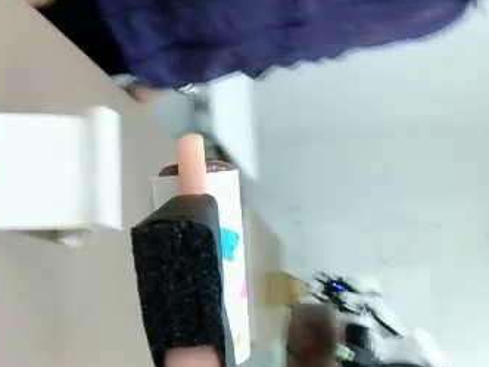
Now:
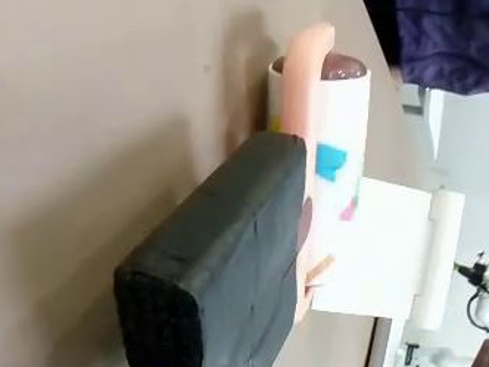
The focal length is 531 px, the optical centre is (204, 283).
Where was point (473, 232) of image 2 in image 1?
[335, 258]
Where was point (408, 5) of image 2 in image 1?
[113, 11]
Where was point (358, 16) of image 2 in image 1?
[6, 1]
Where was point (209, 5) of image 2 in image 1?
out of view
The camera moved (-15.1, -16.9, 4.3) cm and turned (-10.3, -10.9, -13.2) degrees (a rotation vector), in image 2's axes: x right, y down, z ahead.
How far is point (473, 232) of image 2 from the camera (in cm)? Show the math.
Match in image 1: (335, 258)
Lens distortion: too large to triangulate
Estimated depth: about 358.3 cm
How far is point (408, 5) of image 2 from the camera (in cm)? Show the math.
Match in image 1: (113, 11)
Lens distortion: too large to triangulate
Estimated depth: about 56.3 cm
